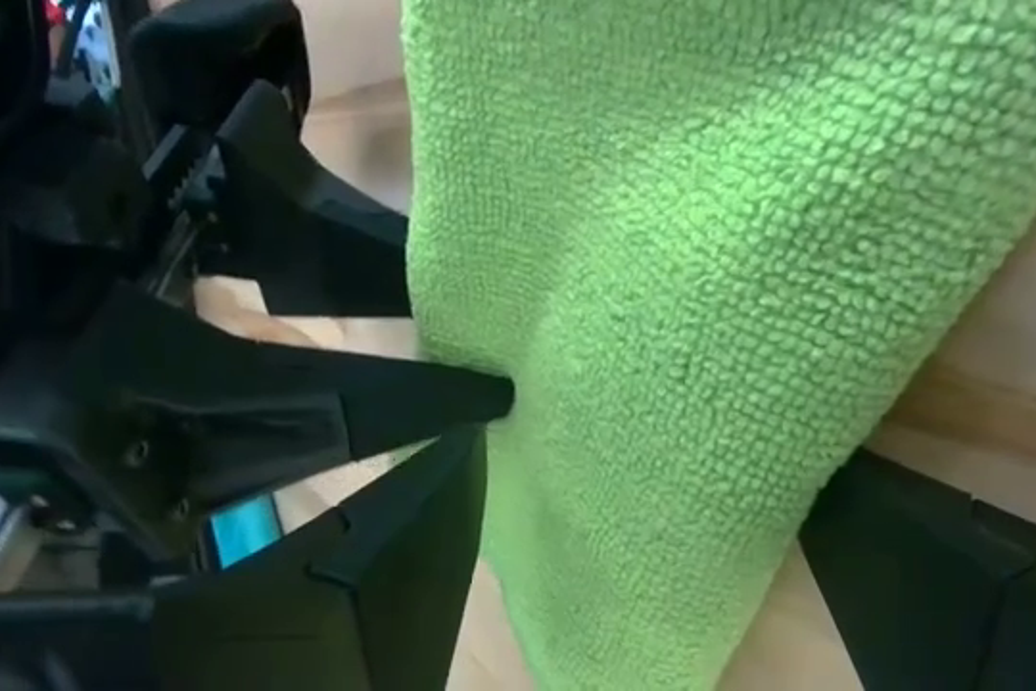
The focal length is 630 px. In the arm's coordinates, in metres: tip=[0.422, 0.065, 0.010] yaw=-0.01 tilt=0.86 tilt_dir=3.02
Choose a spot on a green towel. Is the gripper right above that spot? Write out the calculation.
Green towel: pixel (737, 179)
Spot straight below the gripper: (652, 450)
Gap right in the picture ≈ 0.014 m
Gap up in the picture ≈ 0.046 m
Picture right, in the arm's axes = (cos(yaw), sin(yaw)) = (cos(-0.01), sin(-0.01)) = (1.000, -0.010)
Picture up, in the arm's axes = (-sin(yaw), cos(yaw)) = (0.010, 1.000)
Move = gap right × picture right + gap up × picture up = 0.014 × (1.000, -0.010) + 0.046 × (0.010, 1.000) = (0.014, 0.046) m
Target = tip + move = (0.422, 0.065) + (0.014, 0.046) = (0.436, 0.111) m
Length of the move = √(0.014² + 0.046²) = 0.048 m
Lined up (within 0.02 m)? 0.048 ≥ 0.02, so no
